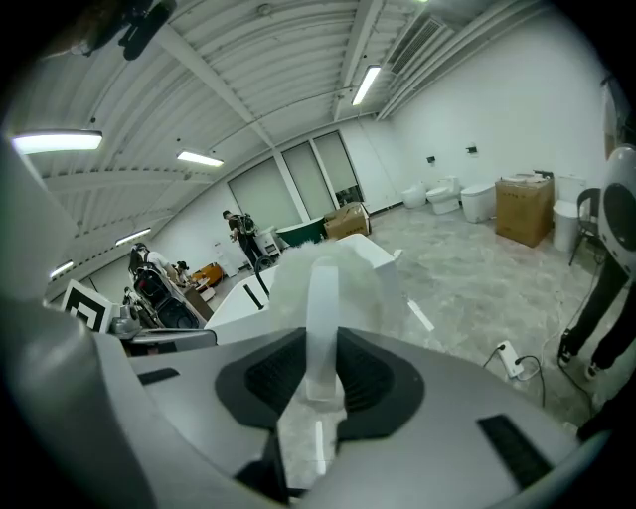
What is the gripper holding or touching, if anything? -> The gripper seems to be holding a white handle with a fluffy white head at its far end.
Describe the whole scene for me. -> This is a wide, fisheye view of a large white room with a ribbed ceiling, strip lights and a grey, marbled floor. White toilets and a cardboard box stand along the right-hand wall, with tubs, more boxes and other equipment further back and to the left. A person in dark clothes stands at the back, and another person is partly visible at the right edge.
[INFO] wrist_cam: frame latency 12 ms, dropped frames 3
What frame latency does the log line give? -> 12 ms
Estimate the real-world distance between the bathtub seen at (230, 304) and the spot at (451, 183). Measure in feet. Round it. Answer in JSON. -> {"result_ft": 13}
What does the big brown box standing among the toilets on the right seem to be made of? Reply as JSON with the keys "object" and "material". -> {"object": "brown box", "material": "cardboard"}
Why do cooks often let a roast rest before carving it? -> Resting helps the meat hold on to its juices, so less runs out when it is cut.
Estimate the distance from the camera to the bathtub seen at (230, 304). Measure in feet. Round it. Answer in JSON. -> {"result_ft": 4}
